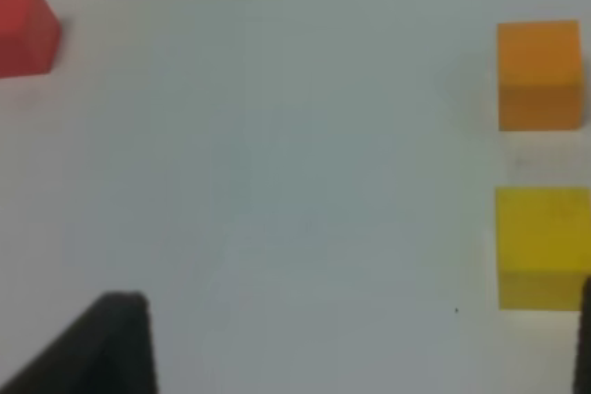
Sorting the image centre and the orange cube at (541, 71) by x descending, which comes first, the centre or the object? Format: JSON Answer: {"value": "the object"}
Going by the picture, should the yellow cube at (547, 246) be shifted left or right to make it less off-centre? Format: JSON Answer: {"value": "left"}
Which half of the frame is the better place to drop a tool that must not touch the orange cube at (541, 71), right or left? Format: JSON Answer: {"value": "left"}
